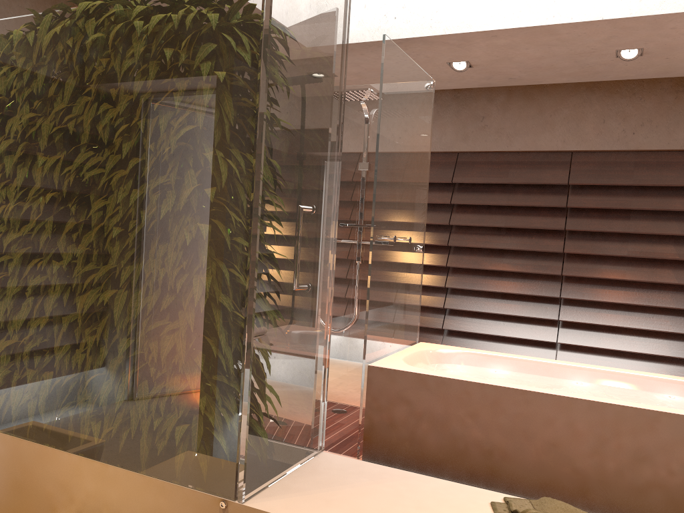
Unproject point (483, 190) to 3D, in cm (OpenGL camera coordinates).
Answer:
(126, 59, -527)

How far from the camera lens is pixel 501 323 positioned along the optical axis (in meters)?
5.19

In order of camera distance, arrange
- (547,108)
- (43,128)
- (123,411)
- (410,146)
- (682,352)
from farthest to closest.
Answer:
(547,108) → (682,352) → (410,146) → (43,128) → (123,411)

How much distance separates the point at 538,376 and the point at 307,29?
2.75 metres

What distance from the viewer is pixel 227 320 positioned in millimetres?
1185

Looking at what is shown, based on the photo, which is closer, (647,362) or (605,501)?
(605,501)

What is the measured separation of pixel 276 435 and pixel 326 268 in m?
0.40

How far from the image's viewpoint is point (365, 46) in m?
4.15

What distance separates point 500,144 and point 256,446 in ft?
14.8

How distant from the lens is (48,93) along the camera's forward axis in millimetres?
1403

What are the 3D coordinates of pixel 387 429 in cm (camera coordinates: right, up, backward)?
(23, -88, -302)

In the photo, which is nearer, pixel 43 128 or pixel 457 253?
pixel 43 128

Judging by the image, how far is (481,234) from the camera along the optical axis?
5270 mm

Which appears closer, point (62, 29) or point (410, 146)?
point (62, 29)

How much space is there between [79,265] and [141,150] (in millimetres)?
312

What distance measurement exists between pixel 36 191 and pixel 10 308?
30cm

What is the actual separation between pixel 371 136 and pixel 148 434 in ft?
10.0

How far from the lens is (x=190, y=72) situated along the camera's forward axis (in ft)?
4.01

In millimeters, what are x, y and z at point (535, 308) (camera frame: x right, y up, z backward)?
(1650, -447, -5055)

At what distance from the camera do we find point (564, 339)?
4.94 metres

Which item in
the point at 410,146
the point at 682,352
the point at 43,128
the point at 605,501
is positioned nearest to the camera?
the point at 43,128

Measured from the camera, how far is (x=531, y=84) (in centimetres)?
486

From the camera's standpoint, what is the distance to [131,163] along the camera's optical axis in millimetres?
1294
